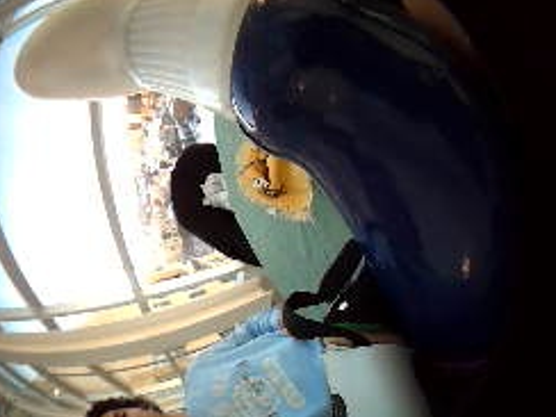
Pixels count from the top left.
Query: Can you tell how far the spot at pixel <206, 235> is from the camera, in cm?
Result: Around 72.8 cm.
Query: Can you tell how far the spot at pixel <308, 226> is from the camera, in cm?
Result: Around 29.8 cm.
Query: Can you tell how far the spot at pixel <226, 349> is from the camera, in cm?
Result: Around 46.8 cm.
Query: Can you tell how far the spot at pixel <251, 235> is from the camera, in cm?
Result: Around 43.9 cm.
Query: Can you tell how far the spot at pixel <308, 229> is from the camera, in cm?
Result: Around 29.9 cm.
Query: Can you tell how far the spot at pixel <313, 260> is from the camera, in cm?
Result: Around 29.9 cm.
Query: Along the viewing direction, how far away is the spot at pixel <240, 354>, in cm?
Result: 40.7 cm from the camera.
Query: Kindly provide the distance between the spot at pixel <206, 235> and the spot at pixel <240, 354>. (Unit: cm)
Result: Best guess: 49.9 cm.
